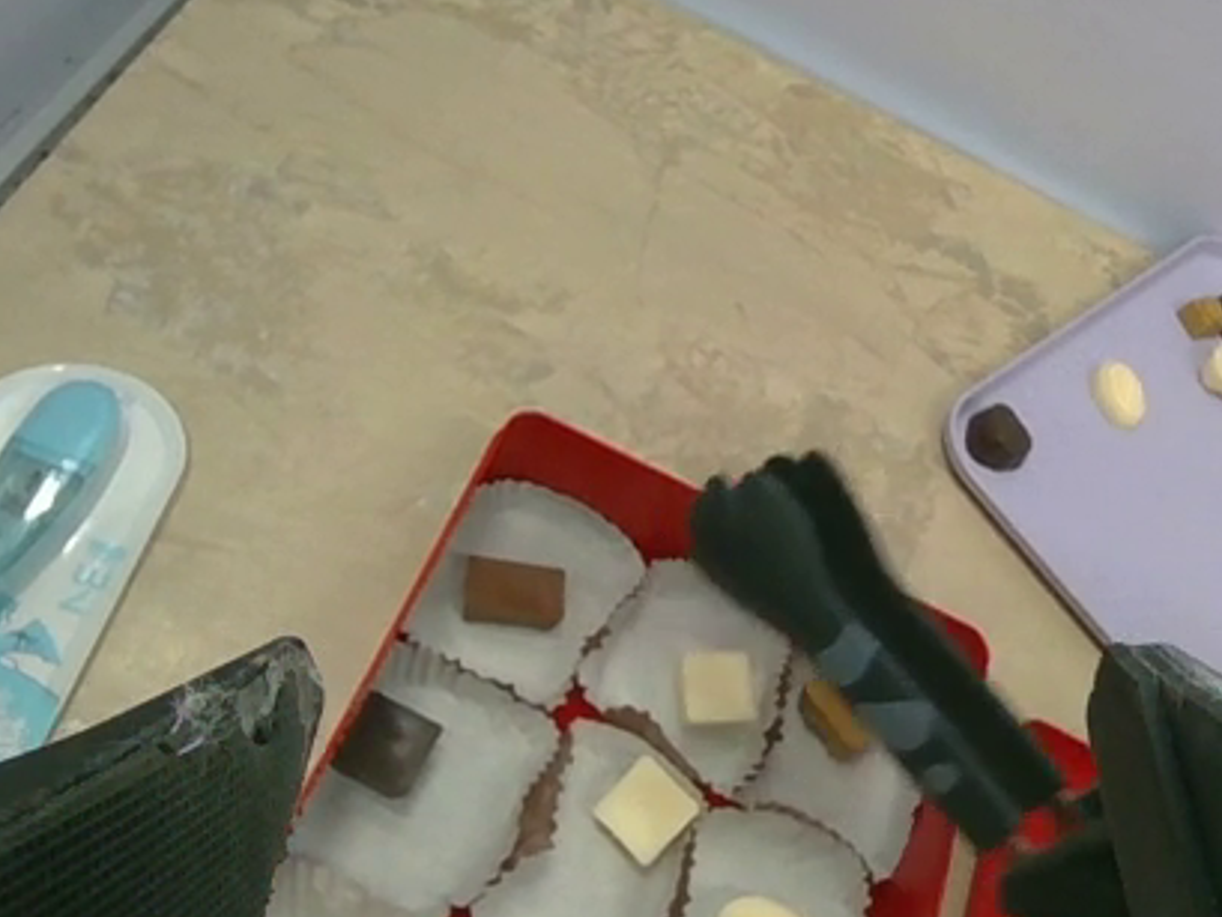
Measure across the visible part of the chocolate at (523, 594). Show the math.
True size ≈ 3.5 cm
Edge pixels: (464, 587), (562, 599)
Size in pixels = sqrt((562 - 464)^2 + (599 - 587)^2) = 99 px
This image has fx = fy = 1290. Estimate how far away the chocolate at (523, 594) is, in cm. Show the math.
Depth = focal length * true size / size in pixels = 1290 * 3.5 / 99 = 45.6 cm
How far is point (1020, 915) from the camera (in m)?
0.329
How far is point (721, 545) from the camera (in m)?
0.358
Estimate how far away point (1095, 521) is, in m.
0.621
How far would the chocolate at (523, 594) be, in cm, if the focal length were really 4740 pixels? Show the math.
Depth = focal length * true size / size in pixels = 4740 * 3.5 / 99 = 167.6 cm
